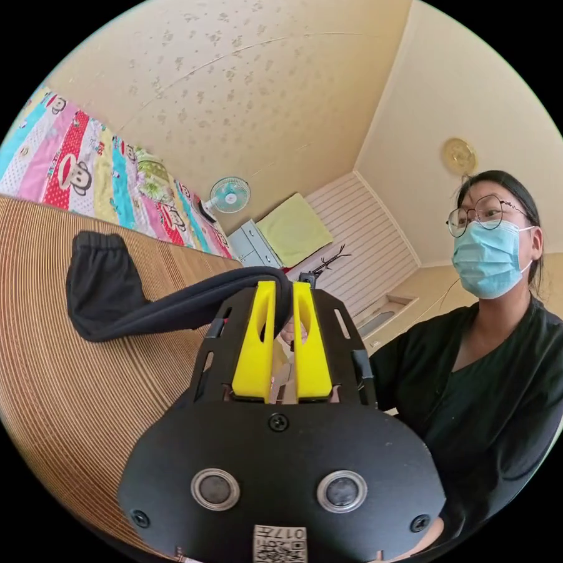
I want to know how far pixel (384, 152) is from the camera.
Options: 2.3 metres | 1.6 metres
2.3 metres
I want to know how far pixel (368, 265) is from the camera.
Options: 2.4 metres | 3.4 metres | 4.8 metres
3.4 metres
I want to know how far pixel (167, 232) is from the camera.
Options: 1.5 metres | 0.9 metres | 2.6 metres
0.9 metres
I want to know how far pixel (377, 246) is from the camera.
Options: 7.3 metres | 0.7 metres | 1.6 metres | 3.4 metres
3.4 metres
